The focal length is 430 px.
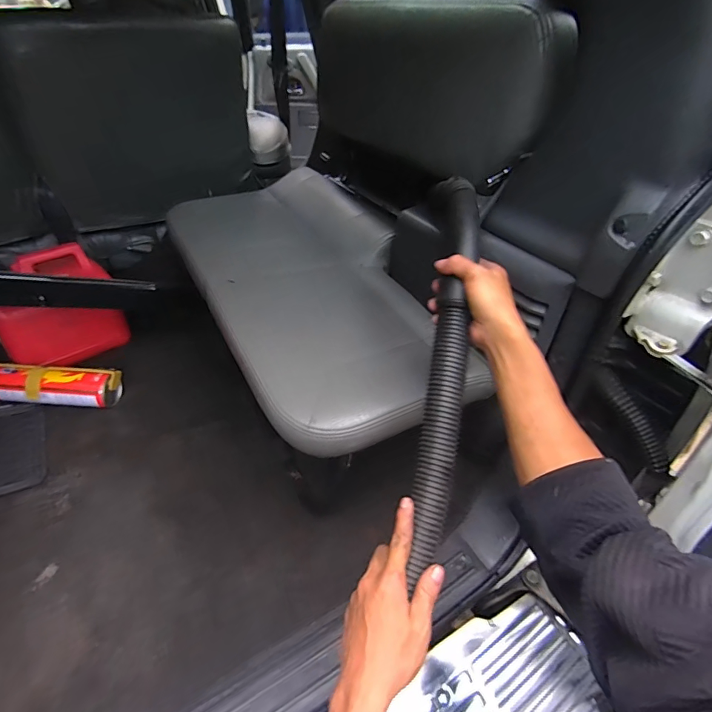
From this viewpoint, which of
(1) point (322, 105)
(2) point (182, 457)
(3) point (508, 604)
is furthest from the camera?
(1) point (322, 105)

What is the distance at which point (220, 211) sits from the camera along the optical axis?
3.243 ft

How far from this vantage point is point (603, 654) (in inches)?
11.92

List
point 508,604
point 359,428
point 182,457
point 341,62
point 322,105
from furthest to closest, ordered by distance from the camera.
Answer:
point 322,105
point 341,62
point 182,457
point 508,604
point 359,428

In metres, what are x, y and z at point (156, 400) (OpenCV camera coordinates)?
(-0.485, 0.106, 1.022)

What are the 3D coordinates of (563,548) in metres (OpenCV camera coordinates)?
(0.166, 0.153, 0.352)

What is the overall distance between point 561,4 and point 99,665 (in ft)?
3.342

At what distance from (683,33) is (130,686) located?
93.2 centimetres

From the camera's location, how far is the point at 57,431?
33.12 inches

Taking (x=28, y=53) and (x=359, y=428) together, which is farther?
(x=28, y=53)

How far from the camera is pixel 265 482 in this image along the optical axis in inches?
30.66

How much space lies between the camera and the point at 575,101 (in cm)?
51.6

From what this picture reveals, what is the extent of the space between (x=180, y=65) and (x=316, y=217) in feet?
1.663

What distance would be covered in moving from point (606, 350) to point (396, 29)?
24.91 inches

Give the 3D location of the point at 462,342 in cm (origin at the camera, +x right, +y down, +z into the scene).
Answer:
(11.3, -1.5, 46.1)

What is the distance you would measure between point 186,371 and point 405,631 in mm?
906

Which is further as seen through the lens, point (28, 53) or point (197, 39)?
point (197, 39)

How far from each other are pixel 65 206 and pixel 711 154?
48.48 inches

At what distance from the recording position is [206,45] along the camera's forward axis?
97.0 centimetres

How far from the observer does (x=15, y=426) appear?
0.850 metres

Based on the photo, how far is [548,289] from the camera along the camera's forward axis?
556 millimetres

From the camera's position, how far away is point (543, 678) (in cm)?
61.3

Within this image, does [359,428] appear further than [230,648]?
No
